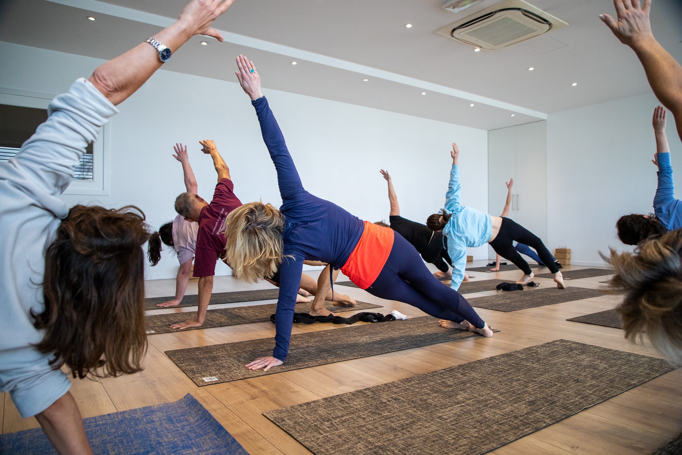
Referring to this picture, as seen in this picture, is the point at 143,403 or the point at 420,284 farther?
the point at 420,284

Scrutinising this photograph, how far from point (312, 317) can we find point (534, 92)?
20.6ft

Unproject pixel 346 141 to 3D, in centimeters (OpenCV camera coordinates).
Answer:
(10, -152, 764)

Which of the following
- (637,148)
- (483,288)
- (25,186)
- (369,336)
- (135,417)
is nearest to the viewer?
(25,186)

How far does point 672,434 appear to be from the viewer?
140cm

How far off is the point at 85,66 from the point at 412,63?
14.0 feet

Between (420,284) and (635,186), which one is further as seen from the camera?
(635,186)

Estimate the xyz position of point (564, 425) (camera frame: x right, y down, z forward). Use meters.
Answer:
(0.76, 0.67, 1.46)

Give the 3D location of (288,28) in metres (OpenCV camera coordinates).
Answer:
(-0.59, -2.27, 4.92)

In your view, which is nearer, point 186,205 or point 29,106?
point 186,205

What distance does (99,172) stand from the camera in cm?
550

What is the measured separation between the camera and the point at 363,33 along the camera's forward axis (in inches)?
200

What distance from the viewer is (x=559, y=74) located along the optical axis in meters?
6.48

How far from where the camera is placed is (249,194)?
6633 mm

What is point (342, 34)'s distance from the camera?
5.10 meters

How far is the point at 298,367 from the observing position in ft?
6.82

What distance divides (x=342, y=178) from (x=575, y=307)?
15.2 feet

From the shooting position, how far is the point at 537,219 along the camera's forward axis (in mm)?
8977

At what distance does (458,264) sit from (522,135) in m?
6.78

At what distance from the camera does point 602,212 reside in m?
7.94

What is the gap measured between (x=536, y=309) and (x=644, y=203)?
5289 mm

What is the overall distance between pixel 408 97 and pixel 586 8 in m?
3.15

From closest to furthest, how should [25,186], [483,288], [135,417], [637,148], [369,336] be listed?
1. [25,186]
2. [135,417]
3. [369,336]
4. [483,288]
5. [637,148]
